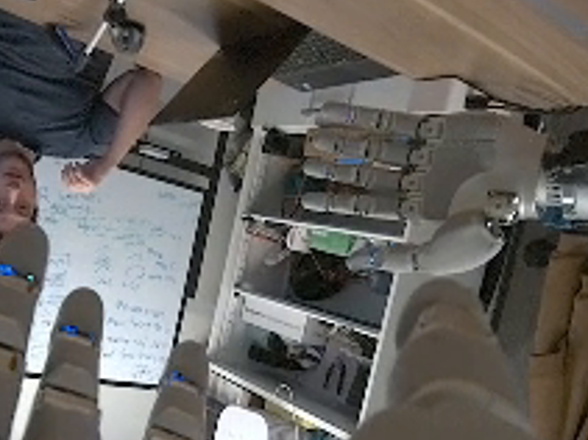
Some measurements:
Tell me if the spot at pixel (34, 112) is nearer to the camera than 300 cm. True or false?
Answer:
True
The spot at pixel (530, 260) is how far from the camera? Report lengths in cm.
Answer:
215
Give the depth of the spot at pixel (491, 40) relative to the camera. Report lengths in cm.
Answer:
80
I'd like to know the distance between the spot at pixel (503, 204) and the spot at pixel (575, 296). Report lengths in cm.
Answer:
155
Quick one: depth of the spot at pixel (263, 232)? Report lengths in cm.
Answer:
268
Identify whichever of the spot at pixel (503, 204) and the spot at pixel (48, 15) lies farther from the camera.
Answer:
spot at pixel (48, 15)
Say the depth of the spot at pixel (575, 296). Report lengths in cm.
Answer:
193
